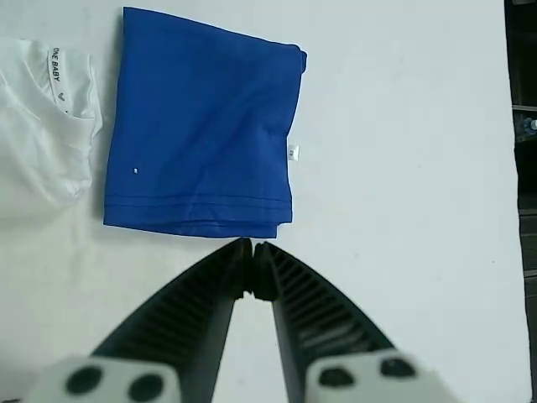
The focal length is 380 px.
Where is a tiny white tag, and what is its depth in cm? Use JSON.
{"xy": [56, 60], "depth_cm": 27.6}
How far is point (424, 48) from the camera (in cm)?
40.3
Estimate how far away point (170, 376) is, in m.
0.072
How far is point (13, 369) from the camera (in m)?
0.253
